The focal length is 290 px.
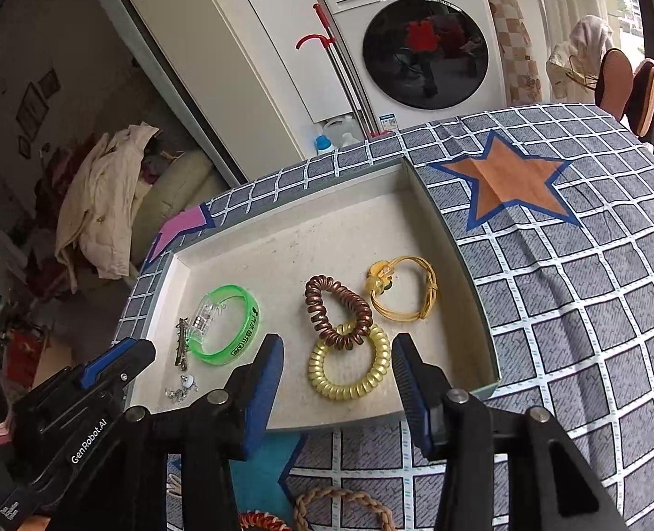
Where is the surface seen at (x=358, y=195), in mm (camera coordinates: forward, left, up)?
(276, -30, 69)

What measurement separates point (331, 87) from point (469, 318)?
46.61 inches

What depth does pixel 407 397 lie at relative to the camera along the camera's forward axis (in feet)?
0.293

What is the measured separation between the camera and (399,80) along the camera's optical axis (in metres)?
0.937

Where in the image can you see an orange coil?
(269, 527)

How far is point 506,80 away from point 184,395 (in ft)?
4.677

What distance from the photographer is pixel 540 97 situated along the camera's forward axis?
850 millimetres

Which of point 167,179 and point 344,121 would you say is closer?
point 167,179

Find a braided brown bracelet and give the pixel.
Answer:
(344,494)

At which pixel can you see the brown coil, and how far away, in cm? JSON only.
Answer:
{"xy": [325, 287], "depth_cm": 20.9}

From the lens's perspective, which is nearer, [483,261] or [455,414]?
[455,414]

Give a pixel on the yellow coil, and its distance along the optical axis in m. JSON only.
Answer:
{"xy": [344, 390], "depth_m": 0.168}

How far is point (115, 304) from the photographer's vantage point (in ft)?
3.740

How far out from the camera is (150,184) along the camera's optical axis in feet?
3.099

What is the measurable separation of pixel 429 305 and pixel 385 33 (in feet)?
3.560

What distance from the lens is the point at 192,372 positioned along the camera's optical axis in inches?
9.10

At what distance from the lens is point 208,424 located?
0.066m

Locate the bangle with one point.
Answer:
(238, 350)

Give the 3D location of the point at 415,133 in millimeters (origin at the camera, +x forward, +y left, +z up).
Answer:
(324, -110, 166)

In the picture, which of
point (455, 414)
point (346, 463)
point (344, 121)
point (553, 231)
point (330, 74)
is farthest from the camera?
point (344, 121)

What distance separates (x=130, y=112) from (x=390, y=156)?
144.4cm

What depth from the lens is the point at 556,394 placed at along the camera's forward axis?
0.374ft
